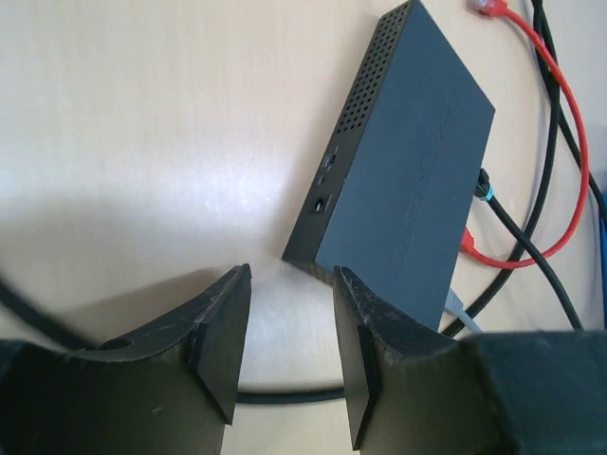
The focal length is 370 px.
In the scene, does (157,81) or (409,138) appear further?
(409,138)

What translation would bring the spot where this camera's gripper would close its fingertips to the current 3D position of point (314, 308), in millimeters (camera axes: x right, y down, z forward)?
(10, 21, 33)

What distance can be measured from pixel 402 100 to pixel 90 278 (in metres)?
0.16

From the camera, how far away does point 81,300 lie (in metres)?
0.12

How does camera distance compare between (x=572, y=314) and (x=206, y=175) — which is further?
(x=572, y=314)

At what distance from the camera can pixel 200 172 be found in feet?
0.49

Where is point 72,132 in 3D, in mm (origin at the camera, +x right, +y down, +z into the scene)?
(-78, -34, 122)

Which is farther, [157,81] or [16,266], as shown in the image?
[157,81]

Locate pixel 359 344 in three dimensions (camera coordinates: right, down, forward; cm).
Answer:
(1.1, 2.4, 7.9)

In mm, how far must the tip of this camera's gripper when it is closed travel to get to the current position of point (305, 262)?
12

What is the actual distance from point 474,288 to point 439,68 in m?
0.16

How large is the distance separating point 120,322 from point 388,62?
168mm

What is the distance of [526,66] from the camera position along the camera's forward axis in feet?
1.09

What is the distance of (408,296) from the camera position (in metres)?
0.19

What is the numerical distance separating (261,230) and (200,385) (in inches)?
3.56

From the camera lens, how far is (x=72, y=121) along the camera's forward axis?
0.12m

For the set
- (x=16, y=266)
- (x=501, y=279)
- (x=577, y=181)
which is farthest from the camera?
(x=577, y=181)

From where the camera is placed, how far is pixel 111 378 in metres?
0.05

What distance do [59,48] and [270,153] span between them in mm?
84

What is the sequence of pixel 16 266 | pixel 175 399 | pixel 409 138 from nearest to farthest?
1. pixel 175 399
2. pixel 16 266
3. pixel 409 138

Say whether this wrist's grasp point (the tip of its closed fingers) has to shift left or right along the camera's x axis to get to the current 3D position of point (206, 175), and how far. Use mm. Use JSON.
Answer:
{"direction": "left", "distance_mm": 35}

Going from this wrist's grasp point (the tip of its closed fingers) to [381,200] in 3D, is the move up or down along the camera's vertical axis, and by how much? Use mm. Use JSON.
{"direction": "up", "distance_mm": 32}

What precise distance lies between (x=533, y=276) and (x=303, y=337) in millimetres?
263

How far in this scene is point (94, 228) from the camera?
12.6cm

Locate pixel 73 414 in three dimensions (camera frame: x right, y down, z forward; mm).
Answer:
(-28, 22, 44)

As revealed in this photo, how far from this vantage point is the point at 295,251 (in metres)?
0.17

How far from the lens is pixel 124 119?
0.13 metres
